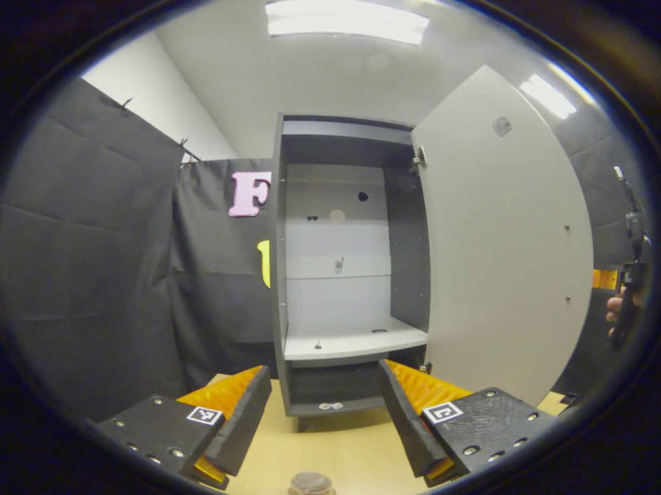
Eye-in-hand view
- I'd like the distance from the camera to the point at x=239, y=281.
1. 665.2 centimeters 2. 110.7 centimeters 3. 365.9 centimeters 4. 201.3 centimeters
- 2
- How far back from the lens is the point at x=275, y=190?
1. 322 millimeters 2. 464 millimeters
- 2
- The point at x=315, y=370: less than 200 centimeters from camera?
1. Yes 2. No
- 1
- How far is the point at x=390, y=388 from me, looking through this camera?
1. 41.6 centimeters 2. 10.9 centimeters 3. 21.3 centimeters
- 2
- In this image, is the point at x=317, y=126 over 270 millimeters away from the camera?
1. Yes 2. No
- 1
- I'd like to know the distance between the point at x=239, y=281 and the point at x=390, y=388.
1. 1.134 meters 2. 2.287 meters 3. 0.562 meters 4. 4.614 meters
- 1
